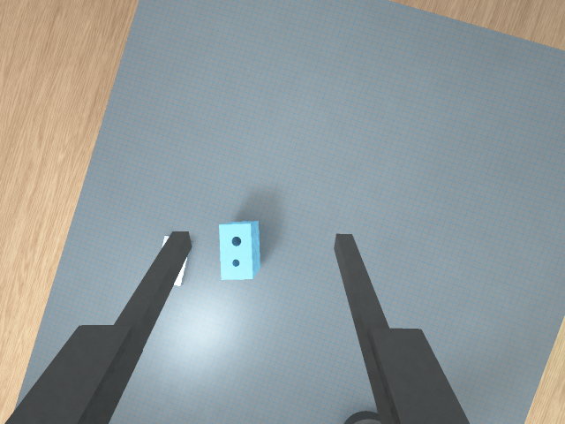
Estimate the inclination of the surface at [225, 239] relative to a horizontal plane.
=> Approx. 0 deg.
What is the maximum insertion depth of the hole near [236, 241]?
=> Approx. 1 in.
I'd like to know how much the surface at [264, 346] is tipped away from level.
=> Approx. 0 deg.
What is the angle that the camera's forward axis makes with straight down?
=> Approx. 3 deg.
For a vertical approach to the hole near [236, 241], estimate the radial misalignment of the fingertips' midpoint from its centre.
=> Approx. 3 in.
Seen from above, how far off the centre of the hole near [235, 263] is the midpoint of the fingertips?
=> Approx. 4 in.
